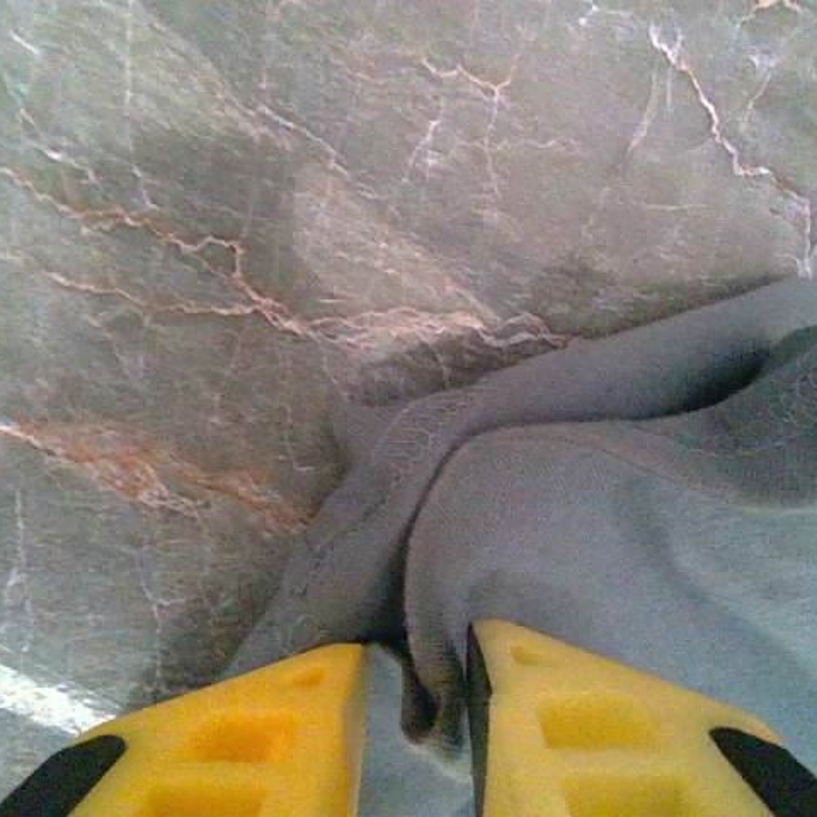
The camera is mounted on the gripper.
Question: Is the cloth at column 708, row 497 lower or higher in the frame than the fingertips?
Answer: higher

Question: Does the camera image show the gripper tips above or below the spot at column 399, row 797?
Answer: above

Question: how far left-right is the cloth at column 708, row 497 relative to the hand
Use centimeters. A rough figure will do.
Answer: right 5

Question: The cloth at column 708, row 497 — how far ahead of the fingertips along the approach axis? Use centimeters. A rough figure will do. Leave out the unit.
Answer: 2

